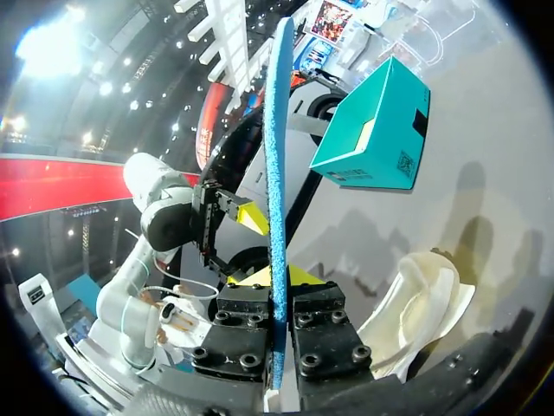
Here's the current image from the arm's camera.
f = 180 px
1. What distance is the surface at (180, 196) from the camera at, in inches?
Around 9.3 inches.
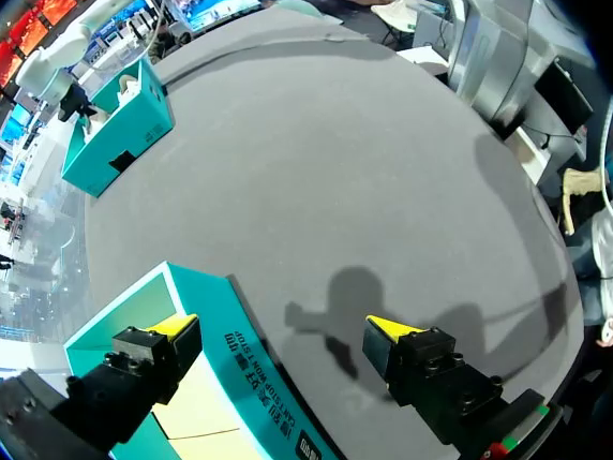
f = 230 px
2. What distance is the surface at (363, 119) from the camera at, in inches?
Around 14.7 inches.
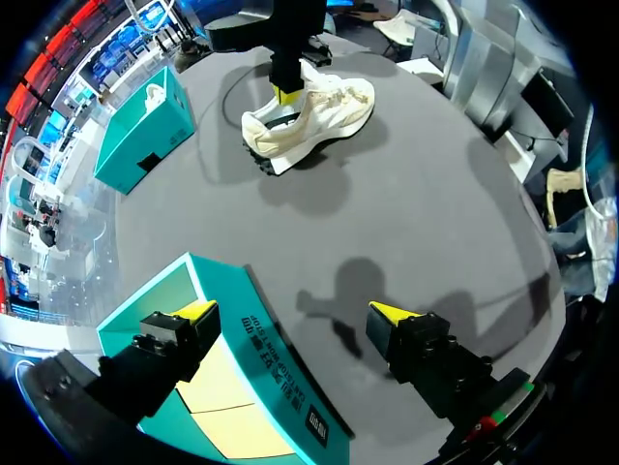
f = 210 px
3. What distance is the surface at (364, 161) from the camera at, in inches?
Around 13.3 inches.
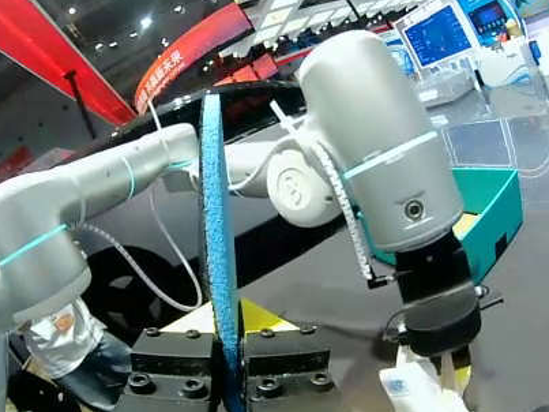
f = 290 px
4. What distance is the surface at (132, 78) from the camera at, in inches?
Around 240.7 inches.
